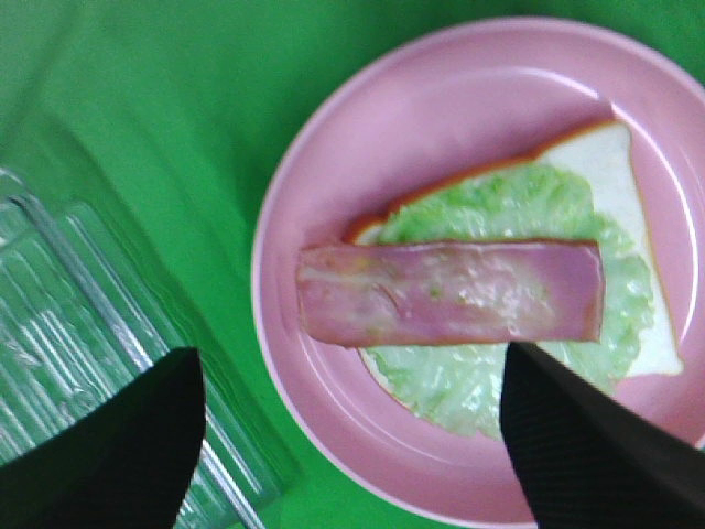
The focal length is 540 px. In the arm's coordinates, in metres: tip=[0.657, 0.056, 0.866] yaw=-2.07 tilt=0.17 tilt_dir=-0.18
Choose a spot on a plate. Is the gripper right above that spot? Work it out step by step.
Plate: at (474, 94)
Spot straight below the gripper: (359, 265)
Gap right in the picture ≈ 0.045 m
Gap up in the picture ≈ 0.070 m
Picture right, in the arm's axes = (cos(yaw), sin(yaw)) = (cos(-2.07), sin(-2.07)) = (-0.479, -0.878)
Picture up, in the arm's axes = (-sin(yaw), cos(yaw)) = (0.878, -0.479)
Move = gap right × picture right + gap up × picture up = 0.045 × (-0.479, -0.878) + 0.070 × (0.878, -0.479) = (0.040, -0.073) m
Goal = tip + move = (0.657, 0.056) + (0.040, -0.073) = (0.697, -0.017) m
Distance to move = √(0.040² + (-0.073)²) = 0.083 m
Lined up (within 0.02 m)? 0.083 ≥ 0.02, so no
